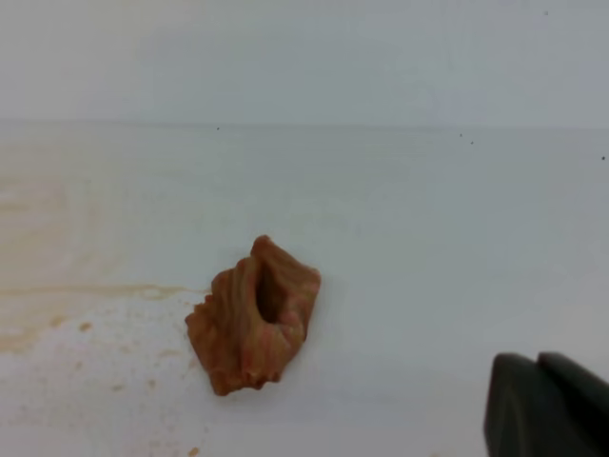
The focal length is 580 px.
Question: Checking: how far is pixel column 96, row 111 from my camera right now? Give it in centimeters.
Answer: 50.0 cm

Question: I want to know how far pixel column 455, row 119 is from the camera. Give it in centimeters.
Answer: 47.8 cm

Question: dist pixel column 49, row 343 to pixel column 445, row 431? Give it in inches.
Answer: 8.9 in

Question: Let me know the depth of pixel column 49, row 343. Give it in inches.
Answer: 13.4 in

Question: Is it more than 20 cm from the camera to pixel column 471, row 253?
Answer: yes

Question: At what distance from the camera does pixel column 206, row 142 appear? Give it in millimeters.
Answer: 480 mm

